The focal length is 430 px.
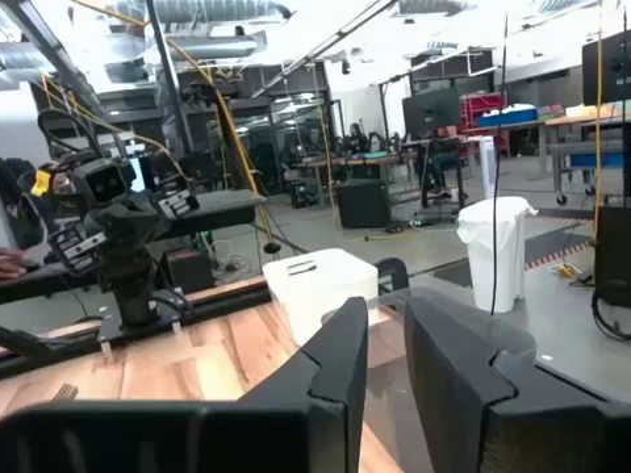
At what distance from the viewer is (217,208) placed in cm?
121.1

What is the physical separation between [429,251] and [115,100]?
13.453 ft

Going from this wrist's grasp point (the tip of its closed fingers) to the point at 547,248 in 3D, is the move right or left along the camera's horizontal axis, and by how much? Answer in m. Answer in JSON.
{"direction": "right", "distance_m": 1.864}

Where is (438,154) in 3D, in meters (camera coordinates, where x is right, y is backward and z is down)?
(1.420, -4.796, -0.944)

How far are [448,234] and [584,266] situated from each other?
4.723 ft

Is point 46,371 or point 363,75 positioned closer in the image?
point 46,371

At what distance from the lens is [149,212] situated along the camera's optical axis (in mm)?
530

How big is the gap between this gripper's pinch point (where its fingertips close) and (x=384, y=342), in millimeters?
430

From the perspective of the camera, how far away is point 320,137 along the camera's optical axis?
5.57 meters

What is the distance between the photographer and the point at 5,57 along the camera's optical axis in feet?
14.90

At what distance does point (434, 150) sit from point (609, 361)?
3263mm

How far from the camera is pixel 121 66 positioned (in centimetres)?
514.5

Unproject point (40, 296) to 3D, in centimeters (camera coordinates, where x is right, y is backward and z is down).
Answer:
(-72.1, -117.7, 15.8)

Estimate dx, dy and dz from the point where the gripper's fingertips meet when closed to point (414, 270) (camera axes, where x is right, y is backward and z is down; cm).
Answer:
(76.6, -318.4, 24.3)

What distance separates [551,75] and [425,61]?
152.6cm

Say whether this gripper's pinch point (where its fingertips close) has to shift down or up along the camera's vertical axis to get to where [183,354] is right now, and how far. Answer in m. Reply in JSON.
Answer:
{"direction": "down", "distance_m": 0.151}

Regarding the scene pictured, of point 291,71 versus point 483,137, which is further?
point 291,71

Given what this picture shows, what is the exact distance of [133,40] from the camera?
15.924 ft

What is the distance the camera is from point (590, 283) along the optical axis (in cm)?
251.5

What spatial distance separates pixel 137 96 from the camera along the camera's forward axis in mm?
5299

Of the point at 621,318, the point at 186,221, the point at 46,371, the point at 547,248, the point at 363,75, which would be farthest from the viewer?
the point at 363,75

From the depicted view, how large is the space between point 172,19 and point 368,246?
3051mm

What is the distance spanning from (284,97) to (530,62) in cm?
304.6

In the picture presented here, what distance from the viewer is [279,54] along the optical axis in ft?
17.54

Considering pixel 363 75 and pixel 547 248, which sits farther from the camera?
pixel 363 75

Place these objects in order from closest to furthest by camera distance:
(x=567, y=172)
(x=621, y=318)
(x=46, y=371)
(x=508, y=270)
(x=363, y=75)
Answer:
(x=46, y=371) < (x=621, y=318) < (x=508, y=270) < (x=567, y=172) < (x=363, y=75)

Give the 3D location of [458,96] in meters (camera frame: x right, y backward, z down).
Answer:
(1.496, -4.335, -1.463)
